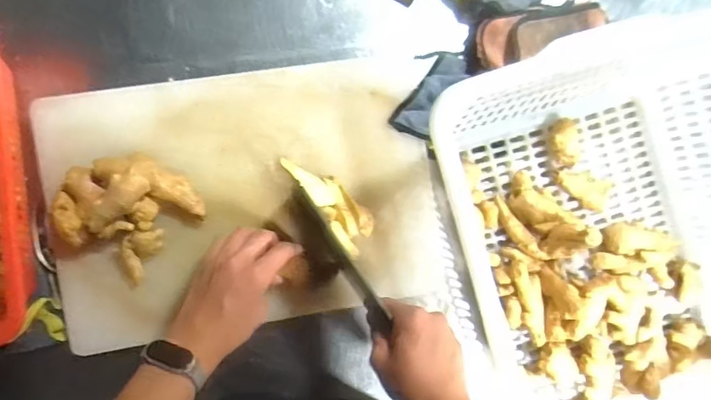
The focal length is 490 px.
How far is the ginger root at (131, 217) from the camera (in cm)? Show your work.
Endpoints: (49, 217), (205, 205)
Physical size ≈ 17.1 cm
Size in the image = sqrt((205 - 49)^2 + (217 - 205)^2) = 156 px
Depth = focal length * physical size / size in the image = 490 * 17.1 / 156 = 53.7 cm
